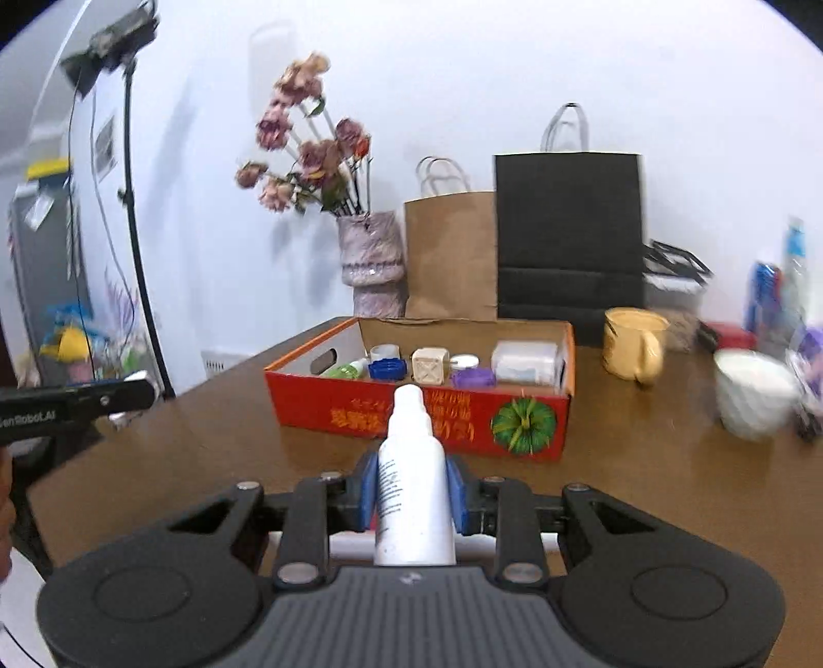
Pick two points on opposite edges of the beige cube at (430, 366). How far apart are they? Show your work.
Actual size ≈ 4.9 cm
Endpoints: (411, 366), (447, 366)
Size in the image = 447 − 411 = 36 px
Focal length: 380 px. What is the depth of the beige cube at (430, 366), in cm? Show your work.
Depth = focal length × actual size / size in the image = 380 × 4.9 / 36 = 51.7 cm
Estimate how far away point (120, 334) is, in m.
1.687
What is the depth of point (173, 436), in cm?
43.6
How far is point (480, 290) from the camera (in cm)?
69.1
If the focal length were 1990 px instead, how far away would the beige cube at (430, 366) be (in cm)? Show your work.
Depth = focal length × actual size / size in the image = 1990 × 4.9 / 36 = 270.9 cm
